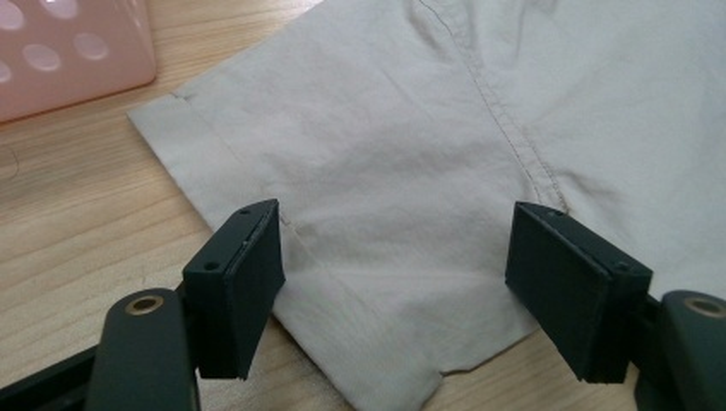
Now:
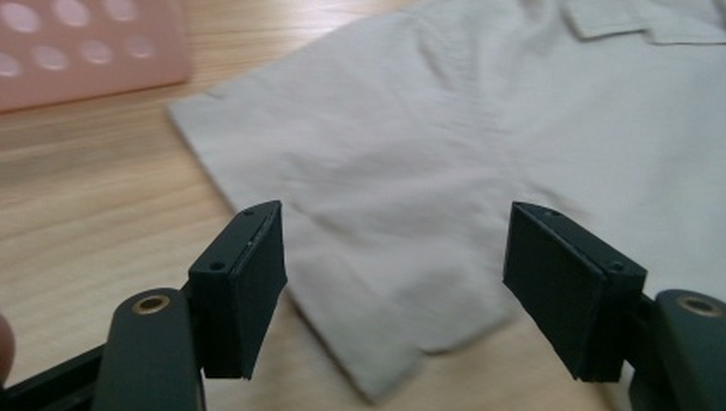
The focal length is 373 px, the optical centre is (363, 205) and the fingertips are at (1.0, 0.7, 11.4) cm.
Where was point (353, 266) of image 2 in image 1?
[349, 282]
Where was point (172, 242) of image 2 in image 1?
[145, 267]
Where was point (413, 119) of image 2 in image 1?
[406, 98]
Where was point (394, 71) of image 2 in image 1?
[381, 46]
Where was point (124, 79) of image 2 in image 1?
[80, 86]
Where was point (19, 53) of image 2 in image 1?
out of view
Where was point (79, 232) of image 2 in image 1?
[42, 264]
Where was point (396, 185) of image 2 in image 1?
[391, 181]
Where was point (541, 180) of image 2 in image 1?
[561, 159]
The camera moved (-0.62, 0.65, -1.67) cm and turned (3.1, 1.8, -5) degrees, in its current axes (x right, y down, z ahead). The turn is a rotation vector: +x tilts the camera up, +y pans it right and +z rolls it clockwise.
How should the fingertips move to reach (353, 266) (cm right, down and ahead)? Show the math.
Match in image 1: (349, 282)
Lens distortion: small
Without the rotation = (349, 282) rotated by (-3.1, -1.8, 5) degrees = (329, 301)
Disparity in y = 301 - 266 = 35 px
Pixels from centre = 301 - 205 = 96 px
Depth = (focal length * move down - pixels from centre * move ahead) / disparity = (373 * 0.65 - 96 * (-1.67)) / 35 = (242.45 - (-160.32)) / 35 = 402.77 / 35 = 11.5 cm
Right of the camera = (x - centre x) * depth / focal length = (353 - 363) * 11.5 / 373 = -0.3 cm
Down from the camera = (y - centre y) * depth / focal length = (266 - 205) * 11.5 / 373 = 1.9 cm
From the fingertips = (right, down, depth) - fingertips = (-0.3, 1.9, 11.5) - (1.0, 0.7, 11.4) = (-1.3, 1.2, 0.1) cm
Between the fingers? maybe
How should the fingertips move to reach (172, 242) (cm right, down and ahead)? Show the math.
Match in image 1: (145, 267)
Lens distortion: small
Without the rotation = (145, 267) rotated by (-3.1, -1.8, 5) degrees = (121, 269)
Disparity in x = 121 - 172 = -51 px
Pixels from centre = 121 - 363 = -242 px
Depth = (focal length * move right - pixels from centre * move ahead) / disparity = (373 * (-0.62) - (-242) * (-1.67)) / (-51) = (-231.26 - 404.14) / (-51) = -635.4 / (-51) = 12.5 cm
Right of the camera = (x - centre x) * depth / focal length = (172 - 363) * 12.5 / 373 = -6.4 cm
Down from the camera = (y - centre y) * depth / focal length = (242 - 205) * 12.5 / 373 = 1.2 cm
From the fingertips = (right, down, depth) - fingertips = (-6.4, 1.2, 12.5) - (1.0, 0.7, 11.4) = (-7.4, 0.5, 1.1) cm
Between the fingers? no
